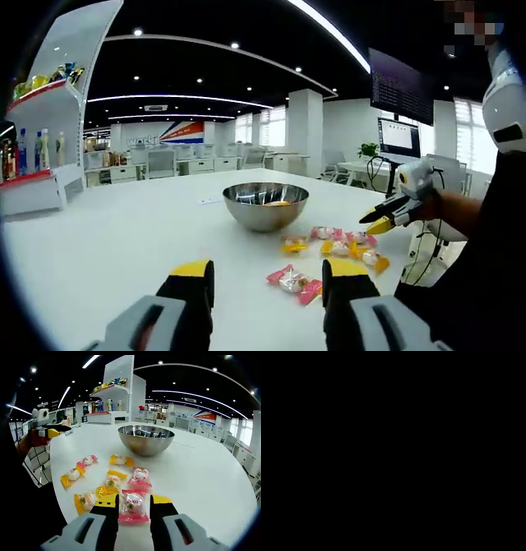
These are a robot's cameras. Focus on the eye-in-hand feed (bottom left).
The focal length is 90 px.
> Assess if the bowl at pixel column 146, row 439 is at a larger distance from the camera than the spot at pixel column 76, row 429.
no
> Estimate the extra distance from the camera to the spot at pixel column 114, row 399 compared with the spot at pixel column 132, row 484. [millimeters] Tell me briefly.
Close to 978 mm.
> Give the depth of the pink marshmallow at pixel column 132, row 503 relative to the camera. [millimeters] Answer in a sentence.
That's 124 mm.
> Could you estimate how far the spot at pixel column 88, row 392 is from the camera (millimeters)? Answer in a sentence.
That's 4011 mm.
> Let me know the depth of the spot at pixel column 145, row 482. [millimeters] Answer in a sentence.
I'd say 174 mm.
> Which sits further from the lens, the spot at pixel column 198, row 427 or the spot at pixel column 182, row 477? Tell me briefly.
The spot at pixel column 198, row 427.
